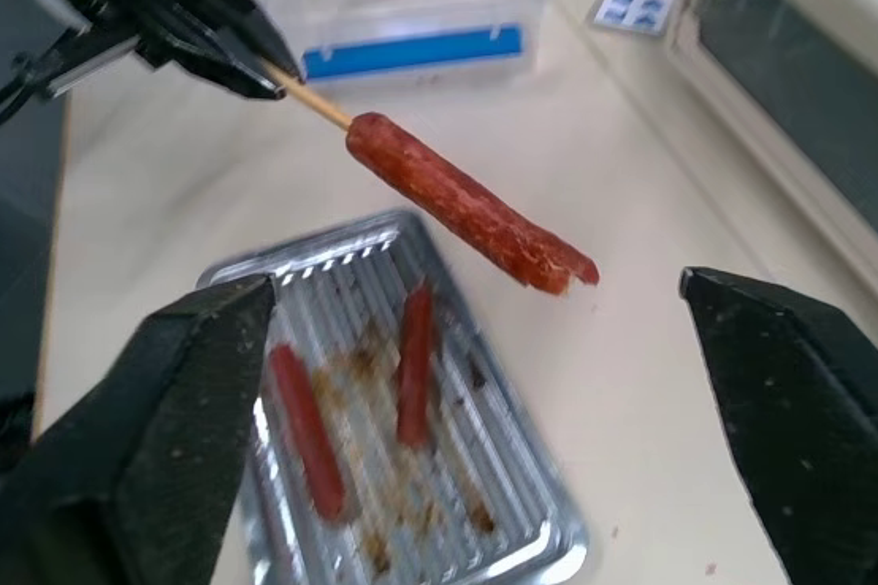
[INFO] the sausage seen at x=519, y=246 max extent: 8.7 centimetres
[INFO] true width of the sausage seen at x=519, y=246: 1.7 centimetres
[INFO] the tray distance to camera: 27.3 centimetres
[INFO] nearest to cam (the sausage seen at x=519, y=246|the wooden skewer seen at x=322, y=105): the sausage
